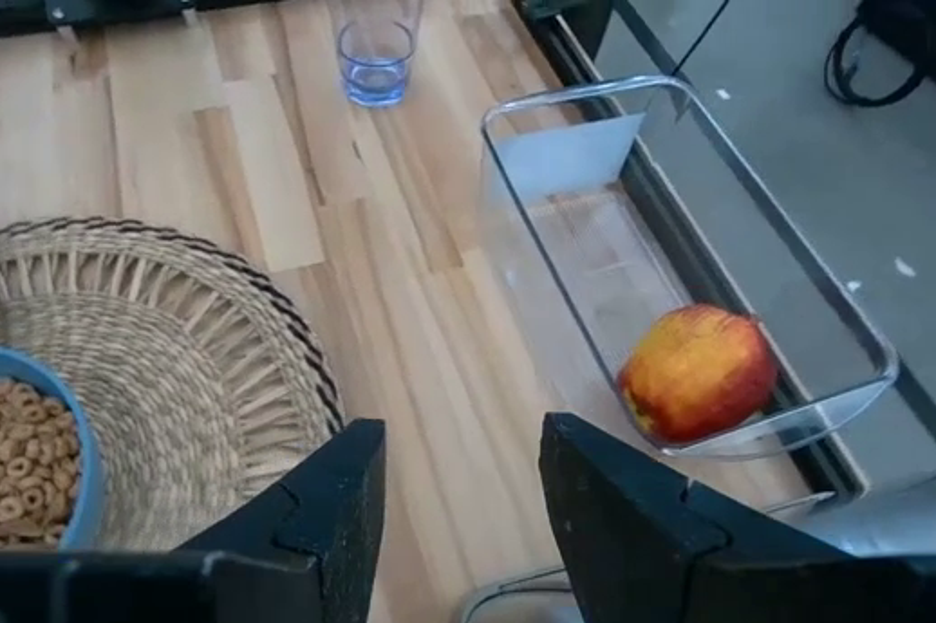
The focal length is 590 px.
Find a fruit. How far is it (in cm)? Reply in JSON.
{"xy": [698, 372], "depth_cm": 32.7}
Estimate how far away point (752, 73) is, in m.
1.896
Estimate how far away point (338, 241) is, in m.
0.434
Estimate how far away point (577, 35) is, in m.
0.549
